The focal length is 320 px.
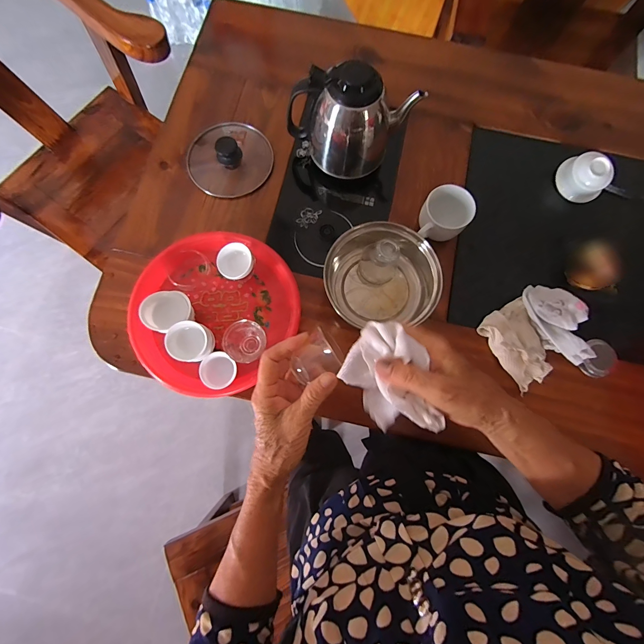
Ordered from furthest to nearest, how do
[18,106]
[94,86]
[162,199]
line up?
[94,86], [18,106], [162,199]

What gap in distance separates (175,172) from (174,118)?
120 millimetres

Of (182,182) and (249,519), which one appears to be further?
(182,182)

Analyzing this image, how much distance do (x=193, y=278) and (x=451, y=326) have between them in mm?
431

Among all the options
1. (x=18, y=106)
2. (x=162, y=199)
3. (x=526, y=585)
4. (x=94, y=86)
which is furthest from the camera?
(x=94, y=86)

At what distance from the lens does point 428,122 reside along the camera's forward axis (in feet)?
1.956

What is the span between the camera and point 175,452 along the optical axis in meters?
1.151

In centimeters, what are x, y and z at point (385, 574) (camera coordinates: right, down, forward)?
(5.4, 21.6, 27.2)

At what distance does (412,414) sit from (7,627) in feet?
5.319

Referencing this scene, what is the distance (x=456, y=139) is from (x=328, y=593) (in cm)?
68.6

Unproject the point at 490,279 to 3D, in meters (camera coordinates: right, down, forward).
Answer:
(0.283, -0.072, 0.529)

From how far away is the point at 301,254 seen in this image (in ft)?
1.774

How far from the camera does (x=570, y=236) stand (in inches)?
21.64

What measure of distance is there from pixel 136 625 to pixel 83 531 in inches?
13.29

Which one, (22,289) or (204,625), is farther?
(22,289)

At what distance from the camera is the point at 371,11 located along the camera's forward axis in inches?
49.87

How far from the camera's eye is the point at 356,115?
468 millimetres

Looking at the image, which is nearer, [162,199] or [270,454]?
[270,454]

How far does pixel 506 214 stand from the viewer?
56.1 cm

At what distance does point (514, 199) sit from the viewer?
565 millimetres

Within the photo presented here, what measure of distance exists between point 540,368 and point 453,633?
1.319 ft

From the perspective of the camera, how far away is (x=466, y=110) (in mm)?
601

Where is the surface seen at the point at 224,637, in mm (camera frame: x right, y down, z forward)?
(-78, 253, 256)
